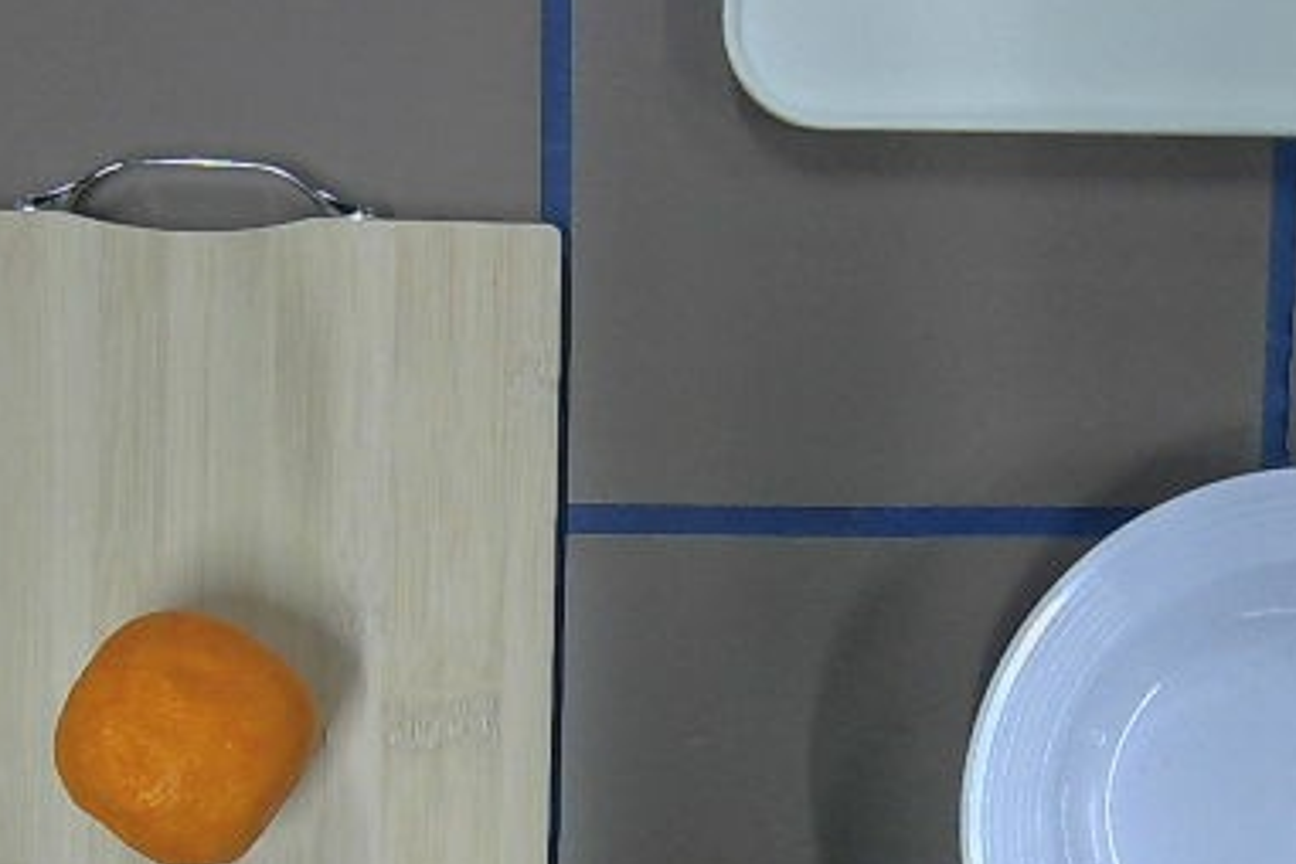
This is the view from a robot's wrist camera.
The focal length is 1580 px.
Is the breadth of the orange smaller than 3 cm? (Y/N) N
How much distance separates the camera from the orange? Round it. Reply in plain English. I'd estimate 45 cm.
